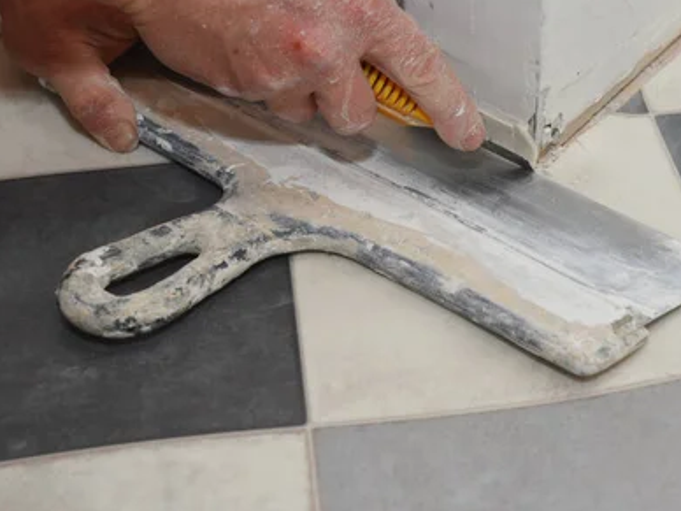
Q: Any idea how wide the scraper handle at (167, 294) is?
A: 0.037 metres
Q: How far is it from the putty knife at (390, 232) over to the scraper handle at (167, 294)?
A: 0.099 metres
